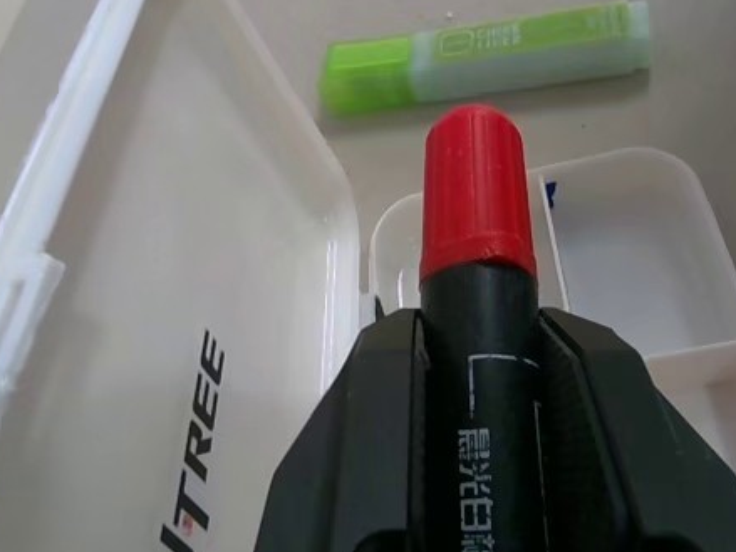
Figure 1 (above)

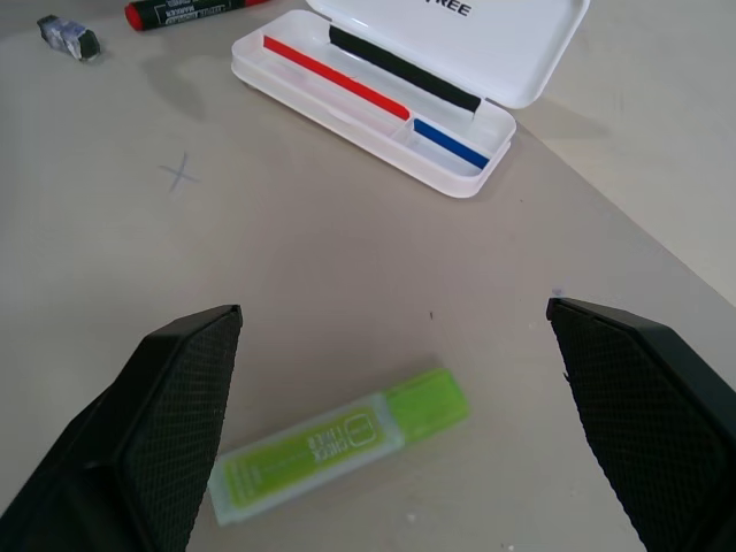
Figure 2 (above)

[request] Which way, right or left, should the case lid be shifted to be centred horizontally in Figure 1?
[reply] Right
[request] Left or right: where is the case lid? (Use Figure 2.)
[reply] Right
